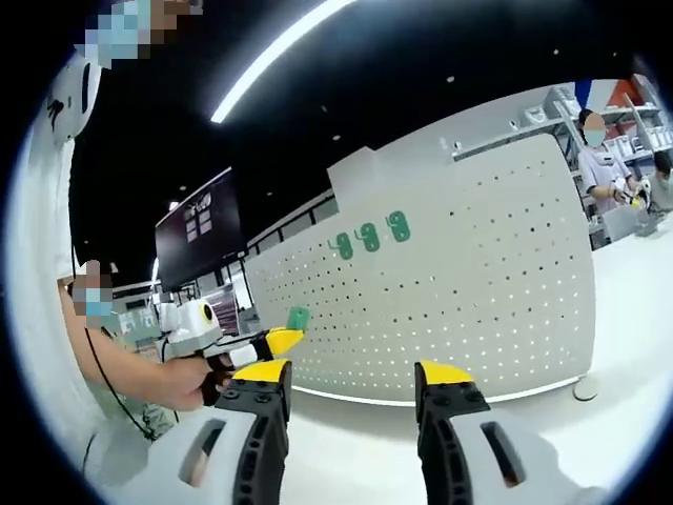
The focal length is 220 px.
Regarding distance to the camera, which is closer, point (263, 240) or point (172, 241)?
point (172, 241)

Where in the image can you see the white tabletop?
(547, 421)

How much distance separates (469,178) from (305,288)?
352mm

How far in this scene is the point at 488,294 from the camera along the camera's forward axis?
0.836ft

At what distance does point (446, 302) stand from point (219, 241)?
2.449ft

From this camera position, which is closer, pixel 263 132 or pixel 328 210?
pixel 263 132

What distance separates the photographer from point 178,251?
761 millimetres

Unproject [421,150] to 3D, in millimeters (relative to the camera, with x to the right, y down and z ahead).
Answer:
(929, -1407, 2547)

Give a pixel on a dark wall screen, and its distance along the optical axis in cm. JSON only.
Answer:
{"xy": [195, 233], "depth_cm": 73.5}

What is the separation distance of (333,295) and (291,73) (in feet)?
6.946

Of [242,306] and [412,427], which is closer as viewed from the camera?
[412,427]

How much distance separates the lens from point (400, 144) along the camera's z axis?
2.691 meters

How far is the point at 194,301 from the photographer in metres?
0.237

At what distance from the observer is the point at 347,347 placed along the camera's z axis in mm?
399

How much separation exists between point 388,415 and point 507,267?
1.041ft

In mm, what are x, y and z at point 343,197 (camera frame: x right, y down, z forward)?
(-89, -883, 3093)

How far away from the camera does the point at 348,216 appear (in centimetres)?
36.0

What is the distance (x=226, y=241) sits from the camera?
0.697 m

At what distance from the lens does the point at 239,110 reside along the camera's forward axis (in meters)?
1.684
